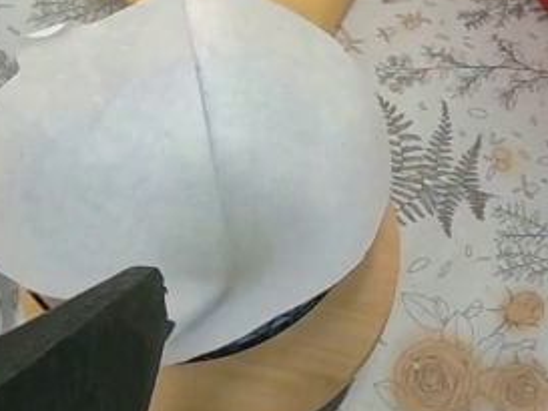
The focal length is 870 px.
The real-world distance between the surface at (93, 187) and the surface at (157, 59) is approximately 3.6 cm.
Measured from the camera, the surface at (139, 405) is 14.3 cm away.
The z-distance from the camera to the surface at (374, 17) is 48.2 cm.
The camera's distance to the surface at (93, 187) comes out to 22.0 cm.
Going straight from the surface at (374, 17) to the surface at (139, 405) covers 37.4 cm.
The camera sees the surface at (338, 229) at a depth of 20.8 cm.
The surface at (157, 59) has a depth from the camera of 22.4 cm.
